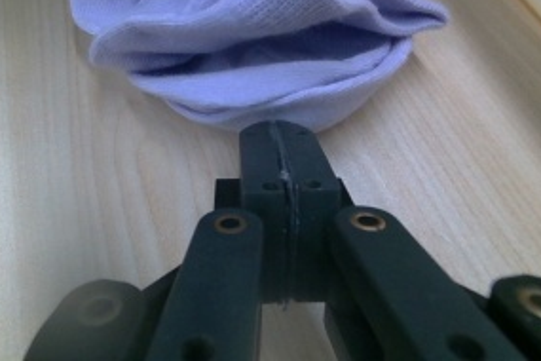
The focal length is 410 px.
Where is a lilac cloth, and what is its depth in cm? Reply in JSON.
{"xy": [247, 12], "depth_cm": 9.1}
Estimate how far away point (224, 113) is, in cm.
9.7
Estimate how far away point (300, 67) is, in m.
0.097
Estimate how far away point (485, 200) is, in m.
0.108
